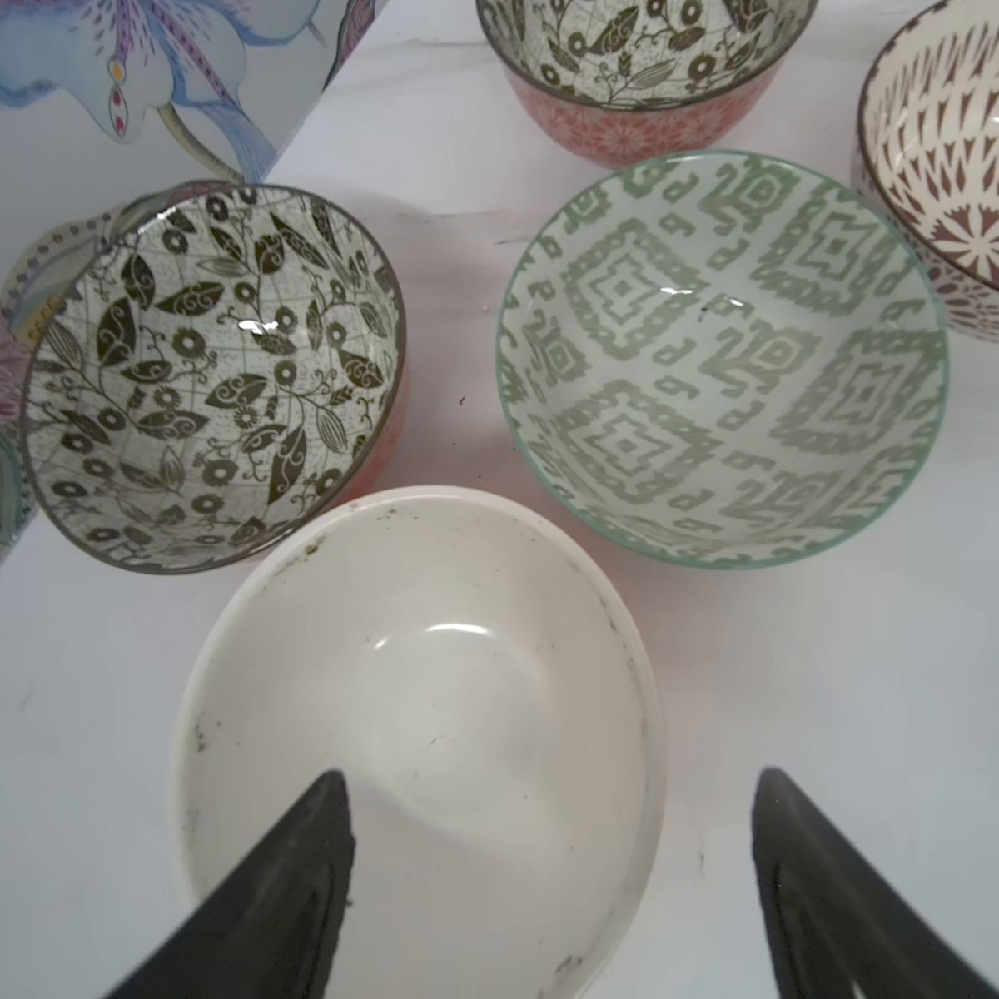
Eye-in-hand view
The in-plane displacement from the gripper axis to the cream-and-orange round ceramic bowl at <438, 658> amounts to 37 millimeters left and 47 millimeters down.
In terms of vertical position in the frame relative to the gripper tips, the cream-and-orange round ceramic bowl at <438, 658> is further up.
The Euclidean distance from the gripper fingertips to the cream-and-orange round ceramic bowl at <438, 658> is 104 millimeters.
